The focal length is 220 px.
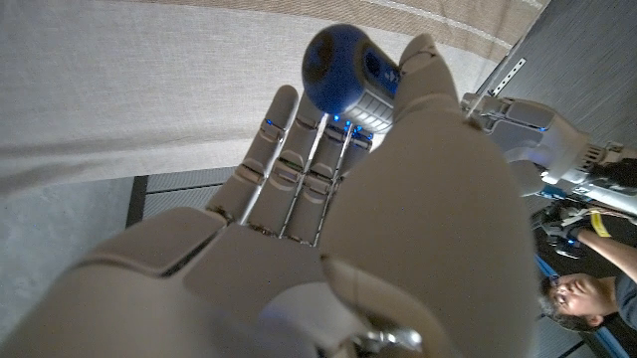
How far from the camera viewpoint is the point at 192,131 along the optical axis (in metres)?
0.620

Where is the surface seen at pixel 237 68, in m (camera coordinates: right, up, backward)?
(-0.188, 0.262, -0.537)

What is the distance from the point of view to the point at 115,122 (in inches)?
21.32

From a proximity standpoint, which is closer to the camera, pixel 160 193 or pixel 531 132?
pixel 531 132

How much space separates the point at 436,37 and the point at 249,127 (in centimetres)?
61.2

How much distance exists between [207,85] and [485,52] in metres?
0.913

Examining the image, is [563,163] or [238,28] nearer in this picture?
[563,163]

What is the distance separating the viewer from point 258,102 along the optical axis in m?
0.619

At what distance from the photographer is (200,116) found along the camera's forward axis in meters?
0.597

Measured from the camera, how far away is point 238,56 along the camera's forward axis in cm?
51.9

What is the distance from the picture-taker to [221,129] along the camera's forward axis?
0.646 m

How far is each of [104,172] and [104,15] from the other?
0.403 meters

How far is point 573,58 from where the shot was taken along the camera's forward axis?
153.7cm

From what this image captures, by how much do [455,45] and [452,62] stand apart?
0.056 meters

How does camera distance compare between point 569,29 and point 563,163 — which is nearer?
point 563,163

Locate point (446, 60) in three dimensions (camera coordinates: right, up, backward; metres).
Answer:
(0.436, 0.381, -0.731)

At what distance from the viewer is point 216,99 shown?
577mm

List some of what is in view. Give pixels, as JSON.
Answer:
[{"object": "person", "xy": [583, 297]}]
